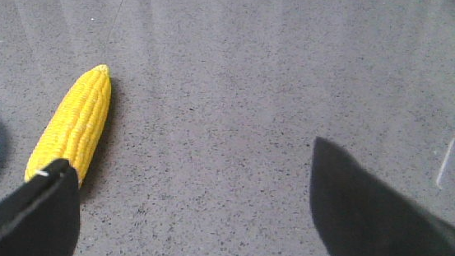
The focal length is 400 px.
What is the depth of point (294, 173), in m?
0.366
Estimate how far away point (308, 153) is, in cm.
38.4
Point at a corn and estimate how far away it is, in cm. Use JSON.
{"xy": [71, 134], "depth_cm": 35.2}
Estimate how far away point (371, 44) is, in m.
0.536
